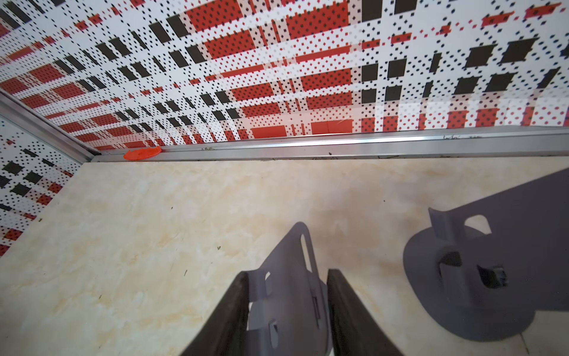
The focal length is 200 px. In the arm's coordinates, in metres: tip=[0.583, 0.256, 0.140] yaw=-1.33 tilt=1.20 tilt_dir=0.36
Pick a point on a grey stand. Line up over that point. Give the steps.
Grey stand: at (483, 279)
Going straight down, the gripper lands at: (325, 320)
Gap right in the picture ≈ 0.106 m
Gap up in the picture ≈ 0.009 m
Picture right, in the arm's axes = (cos(yaw), sin(yaw)) = (cos(-1.33), sin(-1.33)) = (0.238, -0.971)
Picture up, in the arm's axes = (-sin(yaw), cos(yaw)) = (0.971, 0.238)
Move = gap right × picture right + gap up × picture up = 0.106 × (0.238, -0.971) + 0.009 × (0.971, 0.238) = (0.034, -0.101) m
Target = tip + move = (0.583, 0.256) + (0.034, -0.101) = (0.617, 0.155) m
Distance to move = √(0.034² + (-0.101)²) = 0.107 m
Lined up to begin with (within 0.02 m)? 0.107 ≥ 0.02, so no
